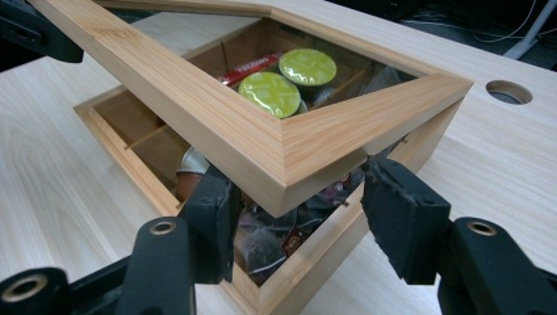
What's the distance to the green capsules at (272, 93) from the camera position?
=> 0.245 meters
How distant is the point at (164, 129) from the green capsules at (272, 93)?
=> 0.092 meters
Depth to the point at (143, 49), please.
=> 0.137 meters
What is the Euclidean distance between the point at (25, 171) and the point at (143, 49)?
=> 0.253 meters
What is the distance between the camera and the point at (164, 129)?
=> 0.216 meters
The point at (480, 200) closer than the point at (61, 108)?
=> yes
